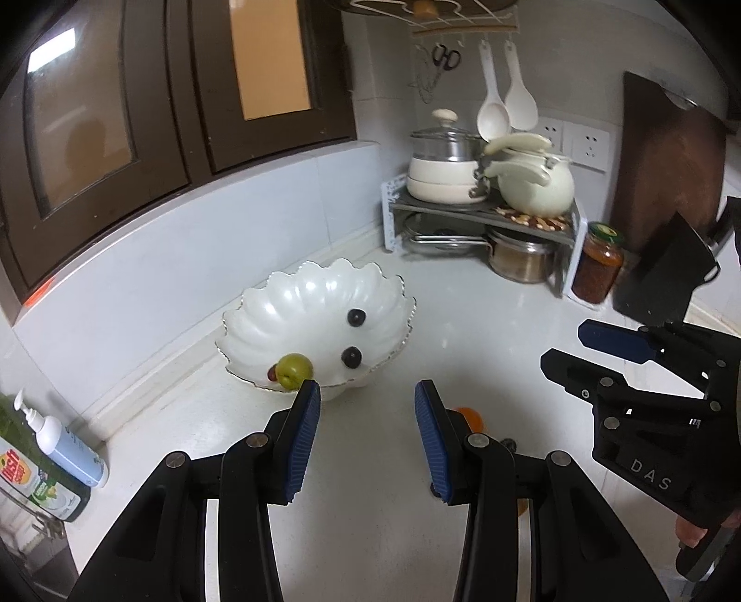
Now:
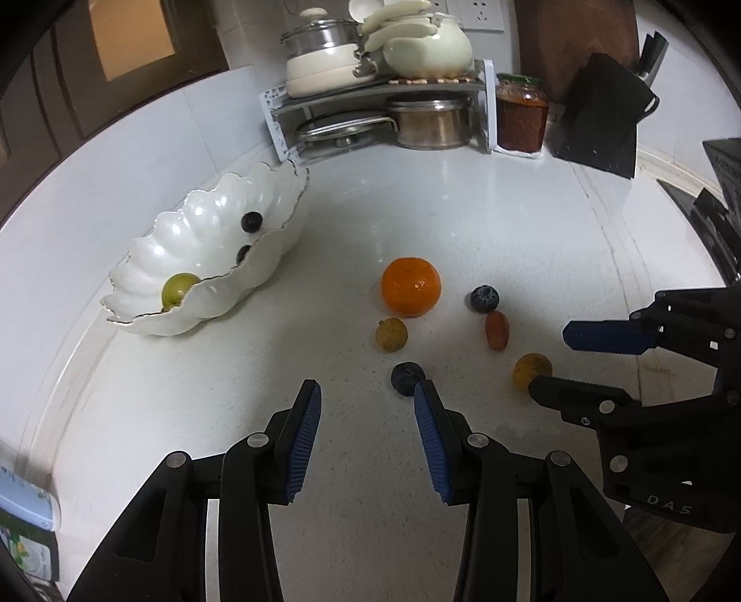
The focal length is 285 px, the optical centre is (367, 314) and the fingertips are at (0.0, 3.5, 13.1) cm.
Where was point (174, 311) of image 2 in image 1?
[289, 389]
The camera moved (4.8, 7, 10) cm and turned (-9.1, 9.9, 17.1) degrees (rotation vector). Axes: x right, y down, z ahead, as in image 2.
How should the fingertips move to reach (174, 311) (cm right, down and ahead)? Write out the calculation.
In image 1: (289, 389)
Lens distortion: too large to triangulate
Depth by eye ≈ 18.7 cm
Right of the camera ≈ -15.2 cm
Down from the camera ≈ -0.2 cm
From the fingertips = (right, down, depth) − fingertips = (-15.2, -0.2, 18.7) − (0.0, 3.5, 13.1) = (-15.2, -3.7, 5.6) cm
If I closed now, would that point be between the fingertips? no
